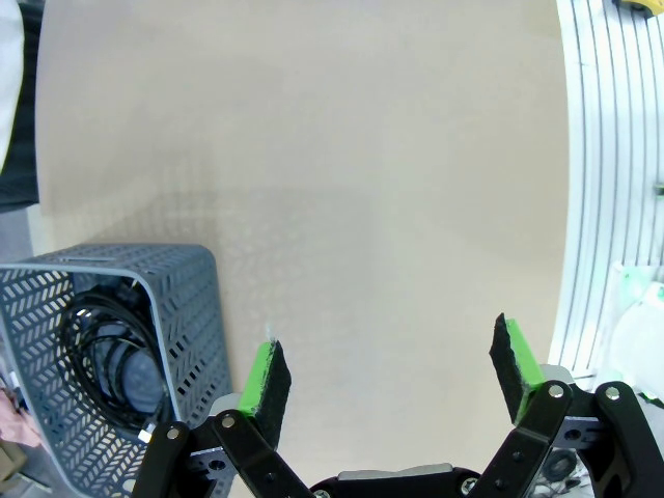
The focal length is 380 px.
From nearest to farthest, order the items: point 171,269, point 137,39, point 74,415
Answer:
1. point 171,269
2. point 137,39
3. point 74,415

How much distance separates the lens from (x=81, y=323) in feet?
1.236

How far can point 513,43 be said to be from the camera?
11.03 inches

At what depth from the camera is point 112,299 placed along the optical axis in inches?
13.36

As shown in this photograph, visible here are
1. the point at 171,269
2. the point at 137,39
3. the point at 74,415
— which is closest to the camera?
the point at 171,269

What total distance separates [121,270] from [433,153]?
0.267 metres

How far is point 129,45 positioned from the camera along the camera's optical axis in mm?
313

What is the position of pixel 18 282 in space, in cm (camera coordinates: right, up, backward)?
(-33.1, -2.9, -29.5)

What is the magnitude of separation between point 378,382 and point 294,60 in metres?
0.323

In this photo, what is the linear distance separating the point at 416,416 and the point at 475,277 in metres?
0.167

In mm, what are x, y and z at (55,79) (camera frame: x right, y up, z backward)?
(-336, 212, -329)

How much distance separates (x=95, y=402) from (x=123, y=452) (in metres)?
0.093

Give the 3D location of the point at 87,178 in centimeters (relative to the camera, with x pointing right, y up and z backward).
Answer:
(-27.6, 8.5, -35.4)

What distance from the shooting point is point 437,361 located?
361 millimetres

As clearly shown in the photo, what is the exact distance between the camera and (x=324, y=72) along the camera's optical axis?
306mm

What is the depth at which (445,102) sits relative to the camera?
30.2cm

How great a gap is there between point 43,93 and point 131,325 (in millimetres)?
312

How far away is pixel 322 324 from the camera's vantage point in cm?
36.3

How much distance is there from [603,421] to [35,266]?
365mm

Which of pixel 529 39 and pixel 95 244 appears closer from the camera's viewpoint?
pixel 529 39

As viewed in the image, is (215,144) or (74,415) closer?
(215,144)

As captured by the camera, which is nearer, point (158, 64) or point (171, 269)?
point (171, 269)

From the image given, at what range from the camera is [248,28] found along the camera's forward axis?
0.301 meters
